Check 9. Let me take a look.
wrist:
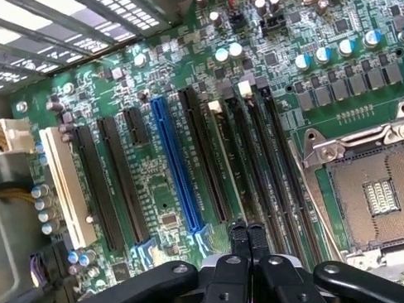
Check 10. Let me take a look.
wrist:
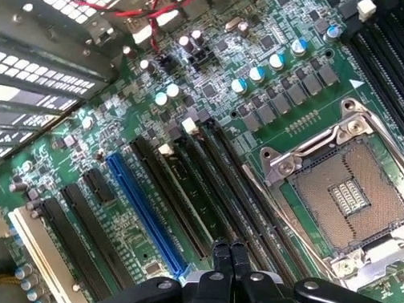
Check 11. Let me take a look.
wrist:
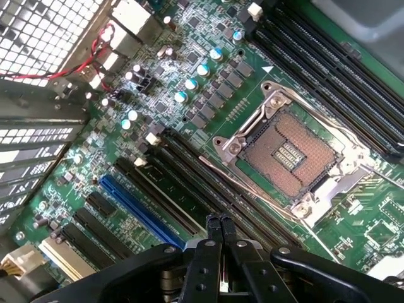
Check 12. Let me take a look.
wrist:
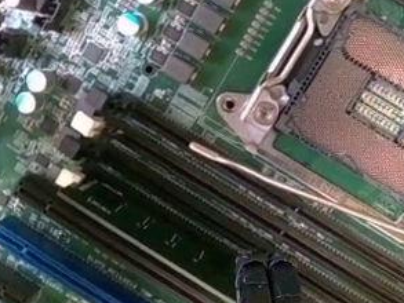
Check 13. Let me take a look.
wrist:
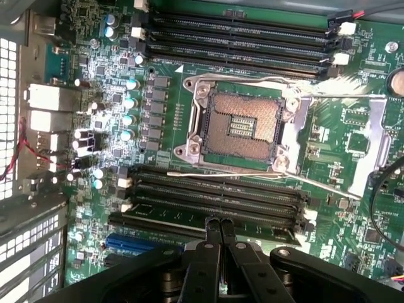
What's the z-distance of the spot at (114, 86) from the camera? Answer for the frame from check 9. It's roughly 23.0 centimeters from the lens.
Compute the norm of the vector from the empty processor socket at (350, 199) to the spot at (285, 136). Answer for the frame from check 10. ~5.4 centimeters
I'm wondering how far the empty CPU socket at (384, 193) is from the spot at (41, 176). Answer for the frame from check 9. About 23.8 centimeters, straight-line.
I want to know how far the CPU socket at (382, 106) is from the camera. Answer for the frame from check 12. About 18.7 centimeters from the camera.
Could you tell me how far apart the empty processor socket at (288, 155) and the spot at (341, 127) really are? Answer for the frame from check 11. They're about 4.1 centimeters apart.
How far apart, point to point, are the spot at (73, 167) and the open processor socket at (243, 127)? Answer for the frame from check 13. roughly 14.1 centimeters
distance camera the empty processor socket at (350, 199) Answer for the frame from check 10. Its depth is about 18.7 centimeters.
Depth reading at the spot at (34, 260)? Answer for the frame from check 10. About 21.6 centimeters from the camera.
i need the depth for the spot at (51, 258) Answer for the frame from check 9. I'd say 23.3 centimeters.
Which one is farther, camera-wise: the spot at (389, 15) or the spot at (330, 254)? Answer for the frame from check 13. The spot at (330, 254) is the farther one.
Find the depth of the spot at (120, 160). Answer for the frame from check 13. Approximately 21.5 centimeters.
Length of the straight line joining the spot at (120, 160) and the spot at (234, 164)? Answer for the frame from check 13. roughly 9.7 centimeters
